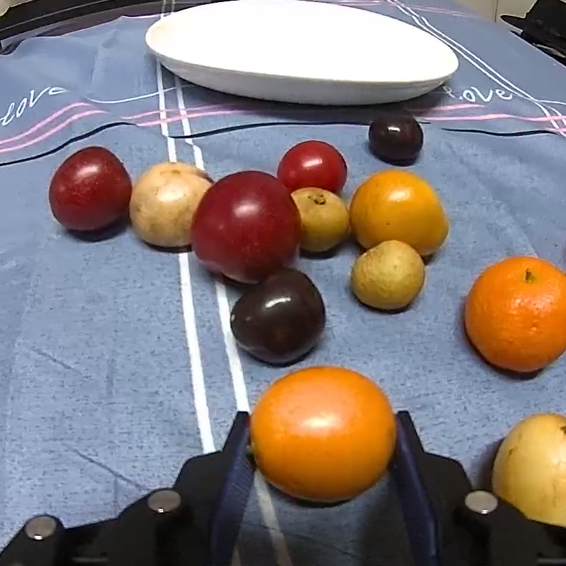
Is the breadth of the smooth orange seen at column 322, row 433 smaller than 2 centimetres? No
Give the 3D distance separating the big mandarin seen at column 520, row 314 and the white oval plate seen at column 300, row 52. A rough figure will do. 30 centimetres
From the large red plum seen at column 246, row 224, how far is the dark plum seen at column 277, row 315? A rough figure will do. 3 centimetres
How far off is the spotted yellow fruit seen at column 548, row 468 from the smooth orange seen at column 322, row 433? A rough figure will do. 6 centimetres
